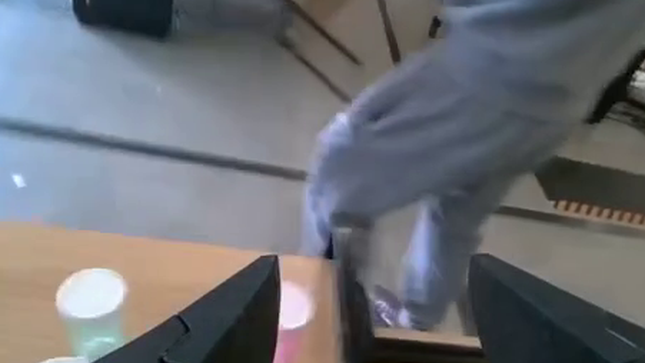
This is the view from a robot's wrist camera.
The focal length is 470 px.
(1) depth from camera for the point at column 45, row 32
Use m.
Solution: 2.50 metres
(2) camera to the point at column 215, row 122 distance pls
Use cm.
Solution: 222 centimetres
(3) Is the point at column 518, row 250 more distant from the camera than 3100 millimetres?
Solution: nope
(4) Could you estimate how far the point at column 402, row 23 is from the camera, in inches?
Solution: 143 inches
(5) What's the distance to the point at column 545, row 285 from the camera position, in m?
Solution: 0.08 metres
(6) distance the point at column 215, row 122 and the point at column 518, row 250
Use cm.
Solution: 148 centimetres
